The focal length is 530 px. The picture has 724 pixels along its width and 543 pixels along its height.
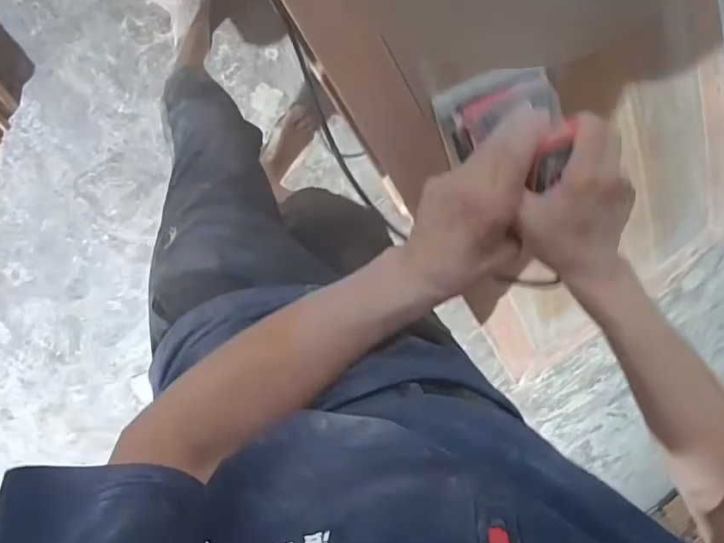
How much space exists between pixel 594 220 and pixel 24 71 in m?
1.116

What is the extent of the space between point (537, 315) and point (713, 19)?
45.5 cm

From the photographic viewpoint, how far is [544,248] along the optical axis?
402mm

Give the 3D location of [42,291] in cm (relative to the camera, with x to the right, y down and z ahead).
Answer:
(-84.9, 7.0, 121.9)

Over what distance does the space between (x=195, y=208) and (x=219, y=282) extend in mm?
102

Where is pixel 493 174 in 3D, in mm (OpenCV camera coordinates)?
(99, -73, 388)

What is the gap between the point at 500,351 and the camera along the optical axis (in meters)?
0.732

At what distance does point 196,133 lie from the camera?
0.607 metres

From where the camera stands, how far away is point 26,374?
134.9 centimetres

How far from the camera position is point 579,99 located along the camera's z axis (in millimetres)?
498

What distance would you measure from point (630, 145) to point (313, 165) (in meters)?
0.849

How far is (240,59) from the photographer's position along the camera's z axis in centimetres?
103.6

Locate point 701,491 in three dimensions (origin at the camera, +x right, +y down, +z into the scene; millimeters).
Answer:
(256, 179, 324)

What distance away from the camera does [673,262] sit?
0.721 metres

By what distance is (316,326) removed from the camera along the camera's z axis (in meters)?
0.371

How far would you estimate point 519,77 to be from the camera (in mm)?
439
